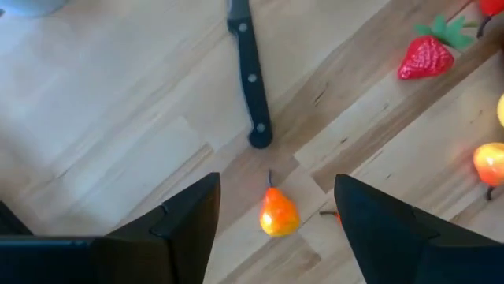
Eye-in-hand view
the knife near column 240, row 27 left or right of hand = Left.
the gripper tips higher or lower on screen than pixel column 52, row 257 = Higher.
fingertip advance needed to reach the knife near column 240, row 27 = 5.0 inches.
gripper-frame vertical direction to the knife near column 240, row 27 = Up.
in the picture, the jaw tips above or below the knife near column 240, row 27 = Below.
